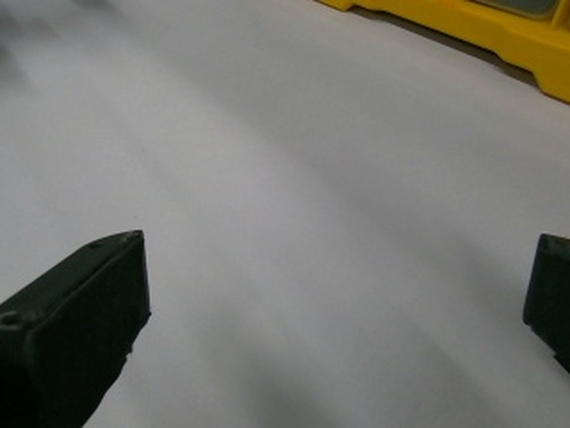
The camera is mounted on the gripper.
deeper object, the spot at (x=435, y=191) vs the spot at (x=260, y=77): The spot at (x=260, y=77).
the spot at (x=268, y=300) depth value: 0.14 meters.
camera depth of the spot at (x=497, y=198): 0.15 meters.
the spot at (x=407, y=106) to the spot at (x=435, y=191) straight line: 0.06 meters.
depth of the spot at (x=407, y=106): 0.19 meters.
depth reading for the spot at (x=309, y=275): 0.14 meters.
depth at the spot at (x=296, y=345): 0.12 meters.
the spot at (x=309, y=275) to the spot at (x=497, y=198) dist: 0.08 meters.
